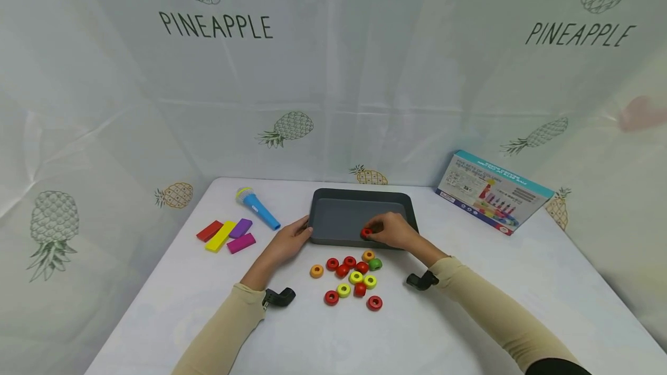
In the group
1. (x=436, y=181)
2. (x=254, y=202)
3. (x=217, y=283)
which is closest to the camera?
(x=217, y=283)

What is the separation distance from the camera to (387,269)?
0.532 meters

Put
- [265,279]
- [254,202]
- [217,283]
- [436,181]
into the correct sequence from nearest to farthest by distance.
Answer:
[265,279] < [217,283] < [254,202] < [436,181]

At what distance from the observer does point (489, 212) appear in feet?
2.054

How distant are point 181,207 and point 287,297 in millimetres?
459

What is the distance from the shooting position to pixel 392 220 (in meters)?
0.519

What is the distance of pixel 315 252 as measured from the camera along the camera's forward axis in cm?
56.5

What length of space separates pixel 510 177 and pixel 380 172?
31.3 cm

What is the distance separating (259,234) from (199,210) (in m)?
0.194

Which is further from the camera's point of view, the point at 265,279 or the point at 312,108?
the point at 312,108

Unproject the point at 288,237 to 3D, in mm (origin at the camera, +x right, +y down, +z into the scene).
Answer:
(-95, 118, 512)

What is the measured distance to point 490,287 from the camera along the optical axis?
38.2 centimetres

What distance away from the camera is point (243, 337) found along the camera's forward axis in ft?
1.365

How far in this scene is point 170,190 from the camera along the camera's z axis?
0.654 metres

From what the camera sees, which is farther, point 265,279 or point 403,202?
point 403,202

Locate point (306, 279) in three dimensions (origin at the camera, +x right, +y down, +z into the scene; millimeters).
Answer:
(-57, 219, 513)

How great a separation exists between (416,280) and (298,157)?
0.441 m

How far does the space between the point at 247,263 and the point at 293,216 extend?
0.189 meters

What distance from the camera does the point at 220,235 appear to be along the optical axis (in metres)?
0.584

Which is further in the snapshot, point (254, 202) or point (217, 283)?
point (254, 202)

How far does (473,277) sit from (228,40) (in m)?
0.614

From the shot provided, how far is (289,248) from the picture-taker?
0.493 metres

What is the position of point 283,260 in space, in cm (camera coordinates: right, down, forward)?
(-10.2, 16.6, 49.0)
